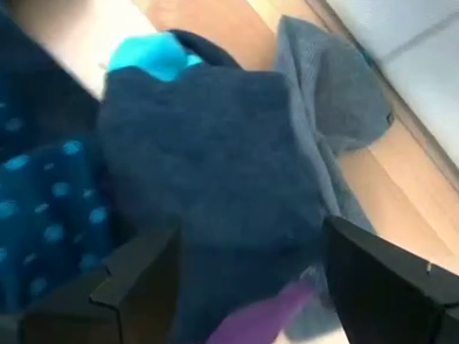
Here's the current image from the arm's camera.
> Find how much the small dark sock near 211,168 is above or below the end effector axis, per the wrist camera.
up 0.6 centimeters
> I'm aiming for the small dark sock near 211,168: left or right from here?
left
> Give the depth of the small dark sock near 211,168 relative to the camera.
about 14.2 centimeters
